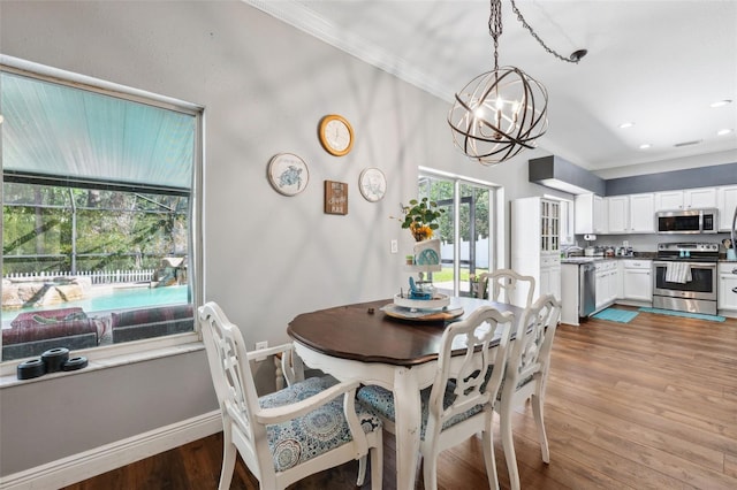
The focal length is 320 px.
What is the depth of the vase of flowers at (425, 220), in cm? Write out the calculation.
Endpoints: (401, 211), (444, 211)
Real size ≈ 24.2 cm
Size in pixels = 444 - 401 = 43 px
Depth = focal length × real size / size in pixels = 320 × 24.2 / 43 = 180.1 cm
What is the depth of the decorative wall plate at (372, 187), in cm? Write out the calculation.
Endpoints: (372, 167), (372, 202)
Real size ≈ 30.1 cm
Size in pixels = 202 - 167 = 35 px
Depth = focal length × real size / size in pixels = 320 × 30.1 / 35 = 275.2 cm
